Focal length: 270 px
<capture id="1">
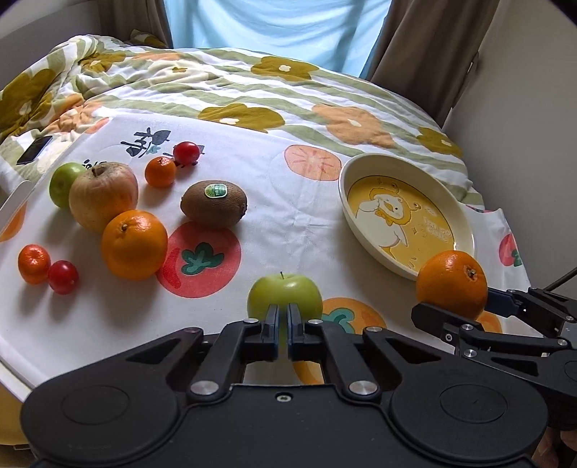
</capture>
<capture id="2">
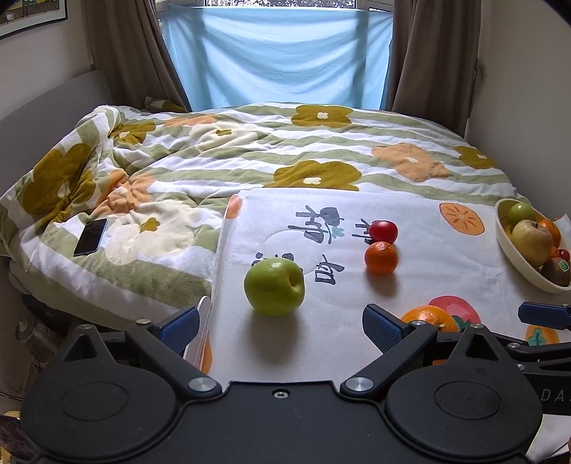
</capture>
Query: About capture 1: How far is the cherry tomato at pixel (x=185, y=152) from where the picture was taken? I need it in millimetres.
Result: 286 millimeters
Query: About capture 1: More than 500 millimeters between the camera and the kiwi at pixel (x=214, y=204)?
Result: No
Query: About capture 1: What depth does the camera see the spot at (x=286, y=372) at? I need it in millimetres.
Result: 197 millimeters
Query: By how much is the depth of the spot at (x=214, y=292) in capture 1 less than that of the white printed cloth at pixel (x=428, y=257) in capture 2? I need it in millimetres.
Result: 66 millimeters
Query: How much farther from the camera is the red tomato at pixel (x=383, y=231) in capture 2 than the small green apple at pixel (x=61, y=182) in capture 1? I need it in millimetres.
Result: 91 millimeters
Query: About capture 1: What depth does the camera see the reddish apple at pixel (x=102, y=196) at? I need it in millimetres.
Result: 189 millimeters
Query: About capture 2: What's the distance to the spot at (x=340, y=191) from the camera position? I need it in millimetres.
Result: 383 millimeters
